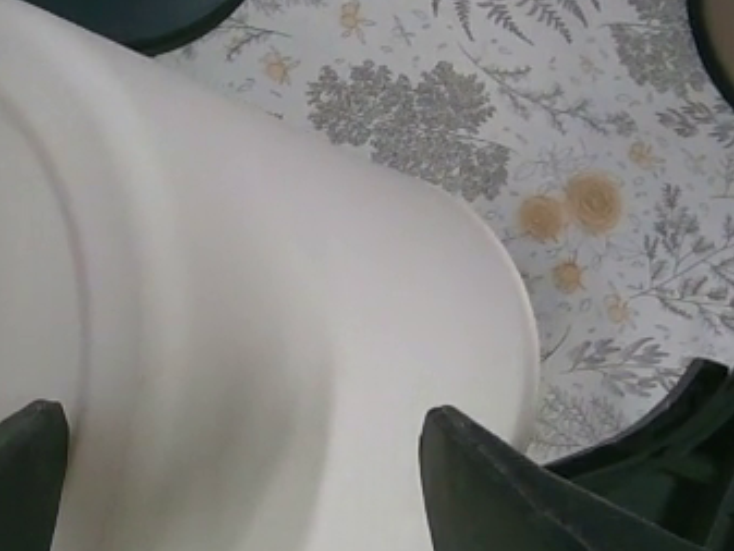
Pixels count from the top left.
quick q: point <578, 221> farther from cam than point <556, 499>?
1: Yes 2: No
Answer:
1
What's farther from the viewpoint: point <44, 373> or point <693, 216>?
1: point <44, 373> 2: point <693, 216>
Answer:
2
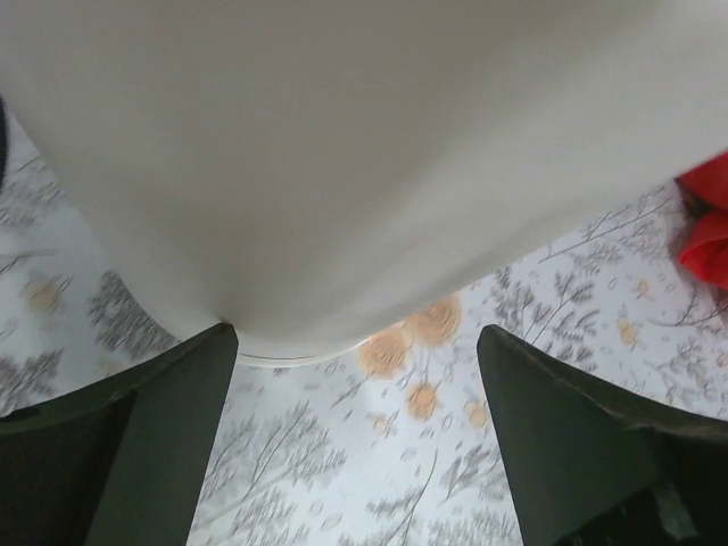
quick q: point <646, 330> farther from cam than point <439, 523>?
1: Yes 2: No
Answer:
1
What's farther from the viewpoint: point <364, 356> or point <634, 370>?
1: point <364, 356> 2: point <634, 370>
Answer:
2
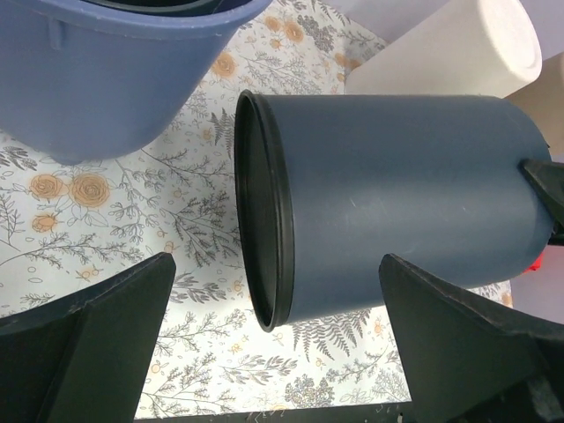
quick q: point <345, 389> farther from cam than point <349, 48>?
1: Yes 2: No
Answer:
2
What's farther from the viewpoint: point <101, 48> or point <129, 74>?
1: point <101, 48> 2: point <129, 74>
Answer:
2
